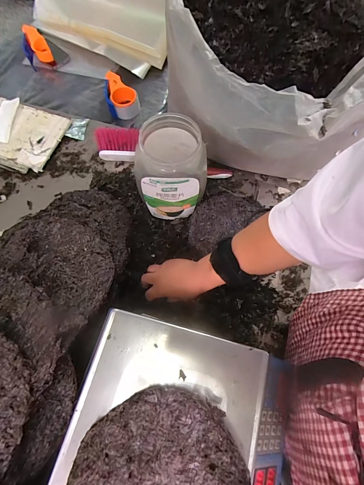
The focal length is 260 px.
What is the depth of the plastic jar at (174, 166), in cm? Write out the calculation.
Opposite edges: (168, 112), (168, 220)
Physical size ≈ 22.7 cm
Apparent size = 220 - 112 = 108 px
Depth = focal length × physical size / apparent size = 260 × 22.7 / 108 = 54.6 cm
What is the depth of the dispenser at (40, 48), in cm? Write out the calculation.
Opposite edges: (23, 25), (54, 65)
Physical size ≈ 18.0 cm
Apparent size = √((54 - 23)² + (65 - 25)²) = 51 px
Depth = focal length × physical size / apparent size = 260 × 18.0 / 51 = 91.8 cm
